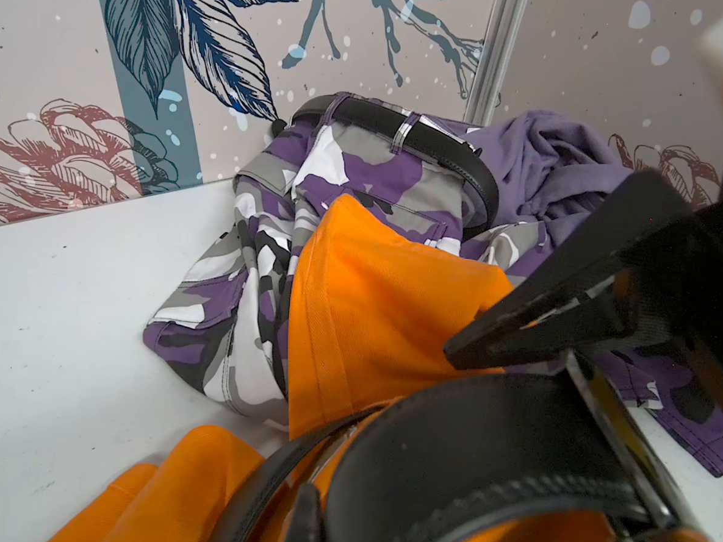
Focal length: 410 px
The estimated depth of the spot at pixel (388, 277) from the camera is 13.0 in.
The distance between the lens and the spot at pixel (418, 463) is 2.9 in.
The additional distance from the camera to the spot at pixel (245, 49), beyond the black belt located at (474, 437), is 19.0 in.
